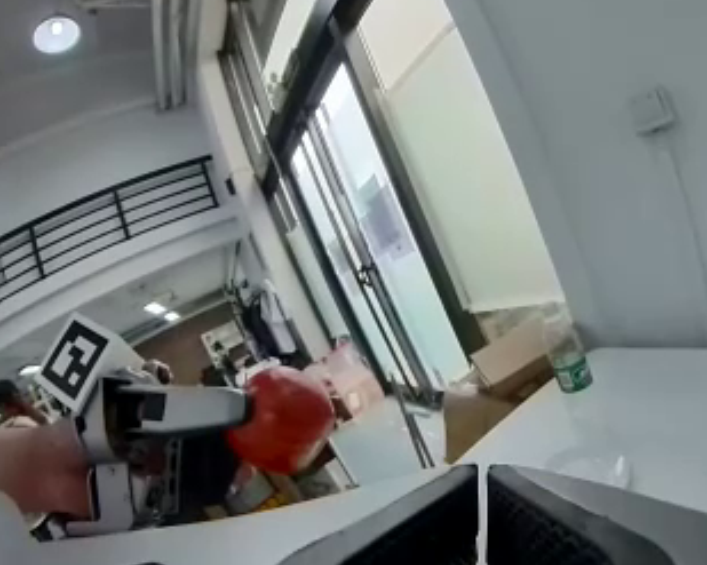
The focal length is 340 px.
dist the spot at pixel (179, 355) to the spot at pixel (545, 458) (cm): 534.8
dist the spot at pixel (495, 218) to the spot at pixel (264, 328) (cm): 305.5
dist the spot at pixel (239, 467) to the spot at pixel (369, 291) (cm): 245.2
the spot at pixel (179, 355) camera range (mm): 4979
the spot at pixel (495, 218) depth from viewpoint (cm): 130.4
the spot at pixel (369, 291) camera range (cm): 270.7
